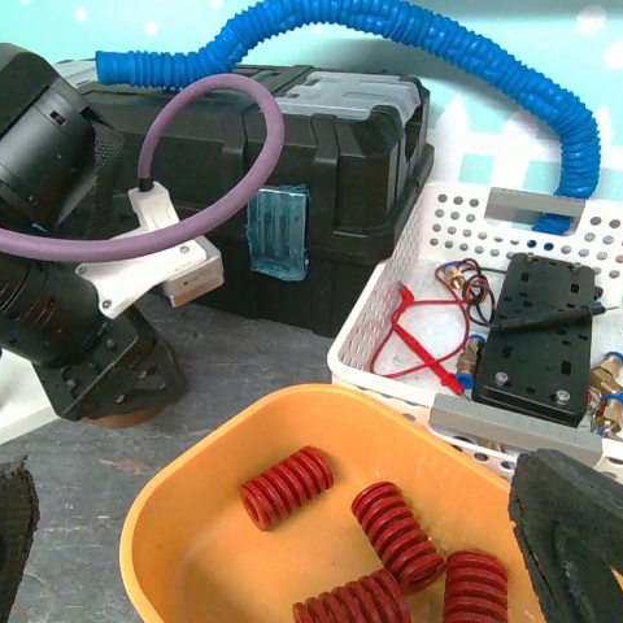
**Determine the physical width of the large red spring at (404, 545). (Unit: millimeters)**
about 27 millimeters

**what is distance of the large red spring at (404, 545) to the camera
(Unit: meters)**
about 0.260 meters

